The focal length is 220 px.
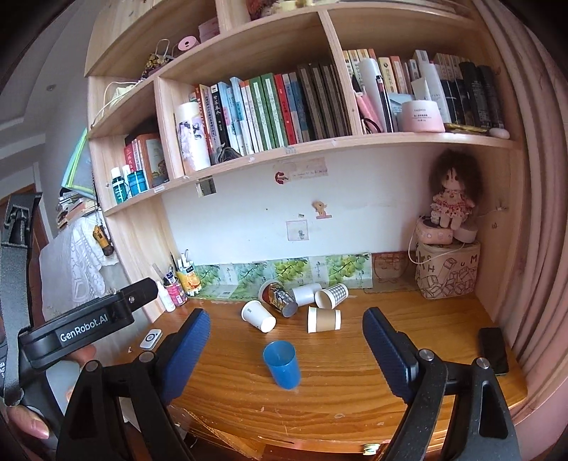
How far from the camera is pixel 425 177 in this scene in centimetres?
55.0

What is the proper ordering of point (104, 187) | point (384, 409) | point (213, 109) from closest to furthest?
point (384, 409) → point (213, 109) → point (104, 187)

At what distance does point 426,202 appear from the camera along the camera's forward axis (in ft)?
1.903

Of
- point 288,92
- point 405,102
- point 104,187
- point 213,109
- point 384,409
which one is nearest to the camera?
point 405,102

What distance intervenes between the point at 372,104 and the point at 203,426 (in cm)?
71.9

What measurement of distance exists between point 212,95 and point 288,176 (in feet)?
1.131

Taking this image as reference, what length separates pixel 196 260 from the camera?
90.3 cm

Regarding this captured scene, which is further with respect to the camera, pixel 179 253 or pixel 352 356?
pixel 179 253

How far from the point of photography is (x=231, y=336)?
23.74 inches

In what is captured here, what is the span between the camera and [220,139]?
1.634 feet

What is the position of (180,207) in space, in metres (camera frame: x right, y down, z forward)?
(-0.437, -0.175, 0.812)

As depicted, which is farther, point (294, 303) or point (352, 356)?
point (294, 303)

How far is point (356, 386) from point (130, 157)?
977mm

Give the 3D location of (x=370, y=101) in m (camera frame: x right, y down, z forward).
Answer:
(0.153, -0.271, 0.311)

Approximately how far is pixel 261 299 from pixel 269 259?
0.167 m

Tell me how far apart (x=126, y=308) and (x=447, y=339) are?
0.605m

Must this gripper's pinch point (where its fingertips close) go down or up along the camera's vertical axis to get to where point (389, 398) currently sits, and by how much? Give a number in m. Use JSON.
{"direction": "down", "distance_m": 0.257}

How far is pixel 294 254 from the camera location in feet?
2.533

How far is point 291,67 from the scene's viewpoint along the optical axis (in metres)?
0.454

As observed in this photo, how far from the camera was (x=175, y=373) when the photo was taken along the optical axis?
0.238ft

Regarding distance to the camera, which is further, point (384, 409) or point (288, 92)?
point (288, 92)

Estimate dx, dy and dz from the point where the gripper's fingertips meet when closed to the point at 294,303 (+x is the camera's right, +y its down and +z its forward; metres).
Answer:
(0.019, 0.119, 0.505)

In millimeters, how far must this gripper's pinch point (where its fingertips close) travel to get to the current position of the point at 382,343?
60

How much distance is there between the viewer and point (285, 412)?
13.79 inches

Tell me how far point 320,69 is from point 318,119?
13.6 centimetres

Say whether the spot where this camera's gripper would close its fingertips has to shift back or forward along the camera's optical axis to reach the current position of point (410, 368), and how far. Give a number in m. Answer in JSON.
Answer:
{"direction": "back", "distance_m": 0.064}

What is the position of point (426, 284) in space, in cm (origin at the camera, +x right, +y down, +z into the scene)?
(41.5, 10.3, 55.0)
